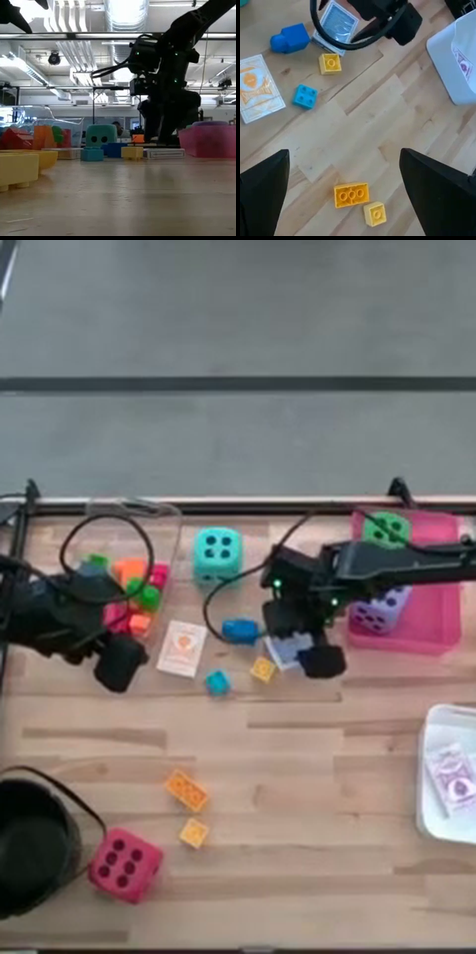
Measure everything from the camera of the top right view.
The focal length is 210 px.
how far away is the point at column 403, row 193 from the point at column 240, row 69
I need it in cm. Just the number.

37.6

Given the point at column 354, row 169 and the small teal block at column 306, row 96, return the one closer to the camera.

small teal block at column 306, row 96

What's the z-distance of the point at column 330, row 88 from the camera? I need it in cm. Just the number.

38.6

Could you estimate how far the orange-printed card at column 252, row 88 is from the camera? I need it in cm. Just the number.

29.6

